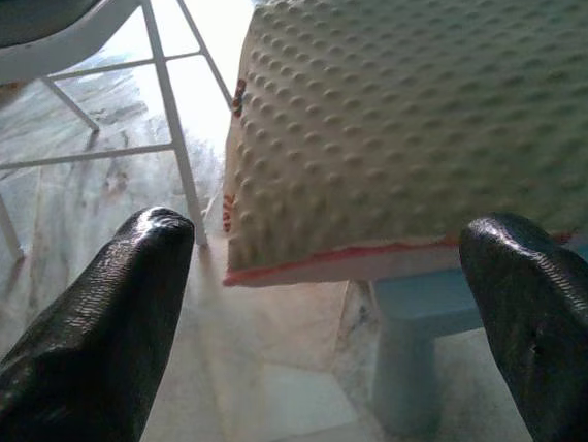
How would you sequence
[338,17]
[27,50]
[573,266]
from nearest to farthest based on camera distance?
1. [573,266]
2. [338,17]
3. [27,50]

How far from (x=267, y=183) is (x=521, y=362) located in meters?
0.23

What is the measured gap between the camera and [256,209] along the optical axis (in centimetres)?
28.6

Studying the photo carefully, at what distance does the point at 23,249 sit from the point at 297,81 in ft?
2.69

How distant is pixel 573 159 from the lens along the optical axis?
245mm

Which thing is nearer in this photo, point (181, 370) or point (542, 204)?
point (542, 204)

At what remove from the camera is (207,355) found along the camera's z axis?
0.65m

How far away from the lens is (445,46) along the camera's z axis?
0.30 meters

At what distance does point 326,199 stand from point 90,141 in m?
0.99

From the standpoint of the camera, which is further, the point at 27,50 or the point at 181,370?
the point at 181,370

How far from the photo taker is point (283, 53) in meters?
0.35

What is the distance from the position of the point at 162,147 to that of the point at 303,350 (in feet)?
1.38

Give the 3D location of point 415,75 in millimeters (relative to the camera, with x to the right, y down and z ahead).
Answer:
(85, -102, 291)

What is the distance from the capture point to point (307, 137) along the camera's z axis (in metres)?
0.29

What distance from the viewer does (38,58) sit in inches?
20.25

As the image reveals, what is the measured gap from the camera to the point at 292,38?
354 millimetres

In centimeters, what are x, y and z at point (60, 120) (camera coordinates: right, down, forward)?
(-65.7, -28.3, 118.7)

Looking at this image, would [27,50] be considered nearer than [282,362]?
Yes

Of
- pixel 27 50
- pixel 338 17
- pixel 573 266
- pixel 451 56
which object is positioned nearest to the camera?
pixel 573 266

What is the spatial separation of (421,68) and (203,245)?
0.58 metres

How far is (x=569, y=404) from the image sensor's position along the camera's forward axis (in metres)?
0.06

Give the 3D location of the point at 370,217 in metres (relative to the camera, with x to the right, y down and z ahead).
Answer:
(0.048, -0.002, 0.264)

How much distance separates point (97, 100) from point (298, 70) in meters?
1.07
